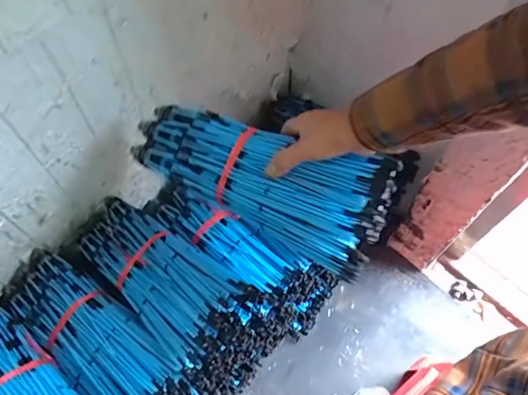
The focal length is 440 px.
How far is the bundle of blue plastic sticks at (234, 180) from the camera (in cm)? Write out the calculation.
Edge pixels: (131, 152), (395, 205)
True size ≈ 32.1 cm
Size in pixels = √((395 − 131)² + (205 − 152)²) = 269 px
Distance = focal length × true size / size in pixels = 440 × 32.1 / 269 = 52.5 cm
